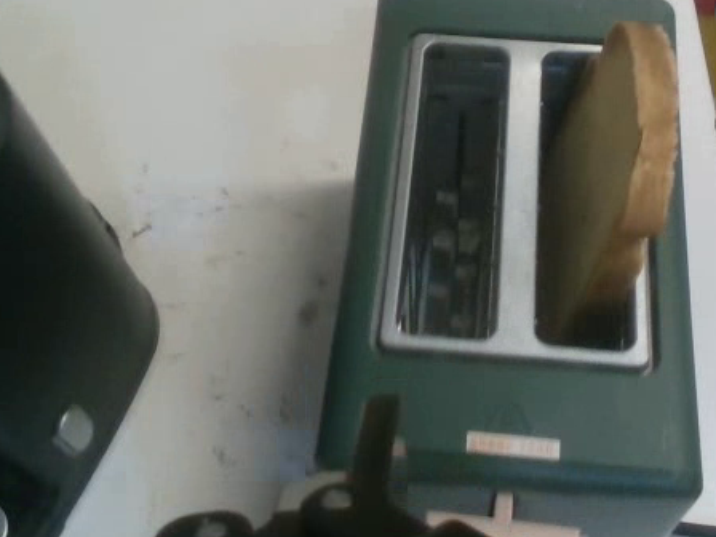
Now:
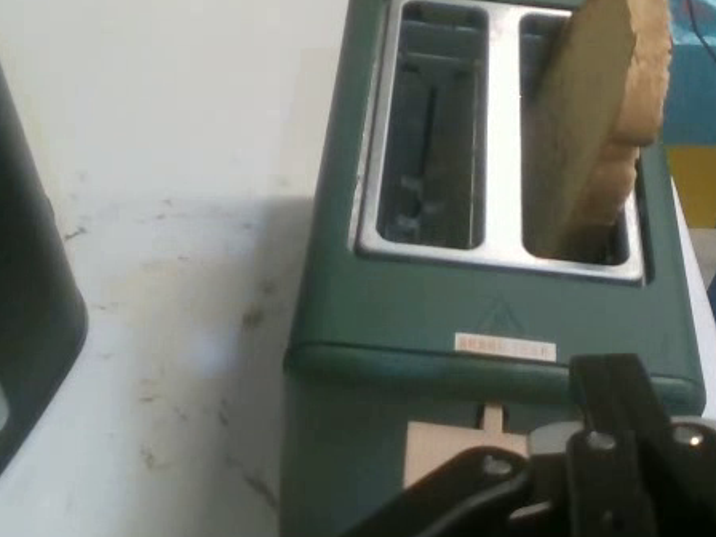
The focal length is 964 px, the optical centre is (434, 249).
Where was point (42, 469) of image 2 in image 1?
[128, 467]
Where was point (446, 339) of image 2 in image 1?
[458, 439]
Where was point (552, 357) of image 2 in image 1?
[556, 454]
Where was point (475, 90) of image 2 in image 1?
[499, 133]
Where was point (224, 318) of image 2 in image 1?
[281, 313]
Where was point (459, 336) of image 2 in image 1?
[470, 435]
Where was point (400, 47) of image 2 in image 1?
[423, 92]
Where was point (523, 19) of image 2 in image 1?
[545, 59]
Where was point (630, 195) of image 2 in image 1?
[641, 271]
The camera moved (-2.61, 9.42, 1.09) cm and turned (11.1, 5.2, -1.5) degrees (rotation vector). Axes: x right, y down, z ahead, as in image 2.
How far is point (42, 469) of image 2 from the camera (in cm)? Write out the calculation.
Same point in image 1: (128, 467)
Lens distortion: small
Without the rotation = (128, 467) rotated by (-11.1, -5.2, 1.5) degrees = (-5, 677)
Parallax in y = 677 − 469 = 208 px
Pixels from centre = 677 − 249 = 428 px
Depth = (focal length × move down − pixels from centre × move ahead) / parallax = (964 × 9.42 − 428 × 1.09) / 208 = (9080.88 − 466.52) / 208 = 8614.36 / 208 = 41.4 cm
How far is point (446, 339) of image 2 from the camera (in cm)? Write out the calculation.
Same point in image 1: (458, 439)
Lens distortion: small
Without the rotation = (458, 439) rotated by (-11.1, -5.2, 1.5) degrees = (361, 644)
Parallax in y = 644 − 339 = 305 px
Pixels from centre = 644 − 249 = 395 px
Depth = (focal length × move down − pixels from centre × move ahead) / parallax = (964 × 9.42 − 395 × 1.09) / 305 = (9080.88 − 430.55) / 305 = 8650.33 / 305 = 28.4 cm
